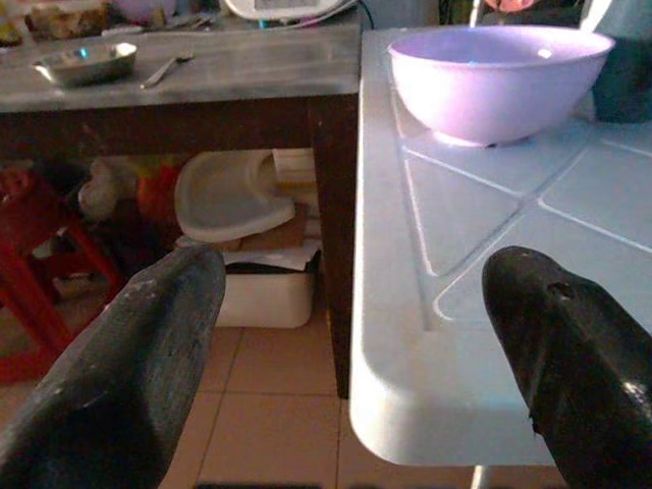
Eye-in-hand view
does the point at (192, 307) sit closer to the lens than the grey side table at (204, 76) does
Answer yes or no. yes
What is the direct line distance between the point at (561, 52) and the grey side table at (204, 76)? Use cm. ~41.0 centimetres
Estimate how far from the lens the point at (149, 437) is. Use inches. 2.5 inches or so.
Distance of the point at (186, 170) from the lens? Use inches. It's about 45.6 inches away.
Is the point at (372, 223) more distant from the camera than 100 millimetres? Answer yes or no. yes
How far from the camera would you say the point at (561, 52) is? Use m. 0.309 metres, roughly.
